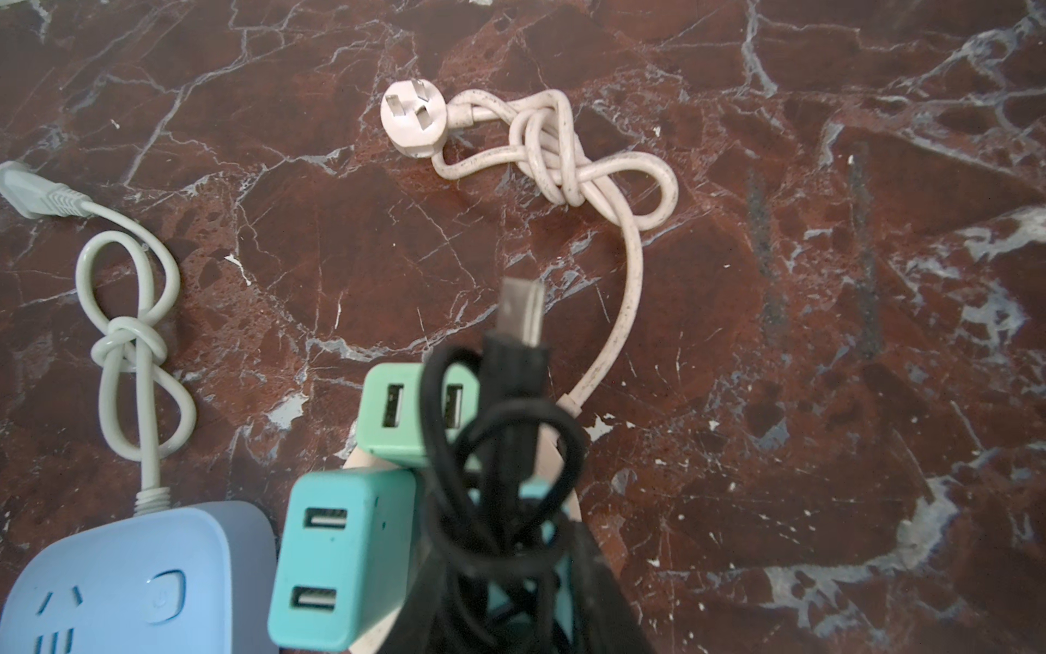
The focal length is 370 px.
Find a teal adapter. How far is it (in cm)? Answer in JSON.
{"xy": [343, 568], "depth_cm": 9.8}
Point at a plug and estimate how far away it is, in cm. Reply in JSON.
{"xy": [390, 439], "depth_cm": 10.6}
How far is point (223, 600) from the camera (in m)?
0.140
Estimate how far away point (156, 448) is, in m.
0.175
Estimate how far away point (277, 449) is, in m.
0.185
